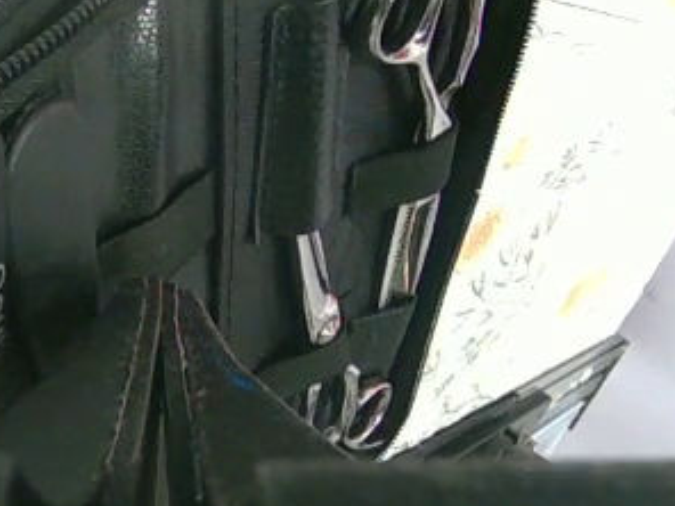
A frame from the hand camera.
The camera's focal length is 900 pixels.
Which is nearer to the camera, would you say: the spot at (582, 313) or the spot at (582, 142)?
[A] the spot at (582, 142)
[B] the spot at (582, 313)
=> A
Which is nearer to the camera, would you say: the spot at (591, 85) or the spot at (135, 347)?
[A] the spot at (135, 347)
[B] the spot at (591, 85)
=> A
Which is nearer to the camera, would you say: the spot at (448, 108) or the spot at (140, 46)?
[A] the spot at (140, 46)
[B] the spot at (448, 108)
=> A
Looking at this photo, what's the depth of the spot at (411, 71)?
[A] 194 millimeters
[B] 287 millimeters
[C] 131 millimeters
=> A
